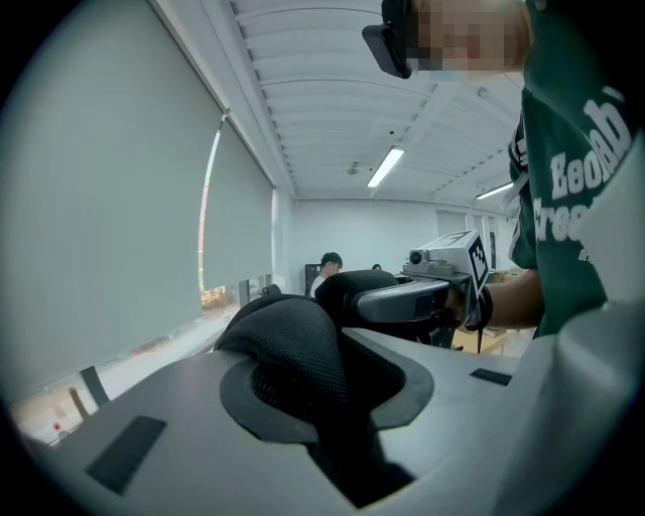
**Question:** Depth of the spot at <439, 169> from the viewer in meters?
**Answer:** Somewhere near 2.76 m.

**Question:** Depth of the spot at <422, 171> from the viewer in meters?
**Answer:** Somewhere near 2.96 m.

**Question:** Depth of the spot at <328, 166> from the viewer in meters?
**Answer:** Somewhere near 3.01 m.

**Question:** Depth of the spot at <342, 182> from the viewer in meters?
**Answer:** Somewhere near 3.76 m.

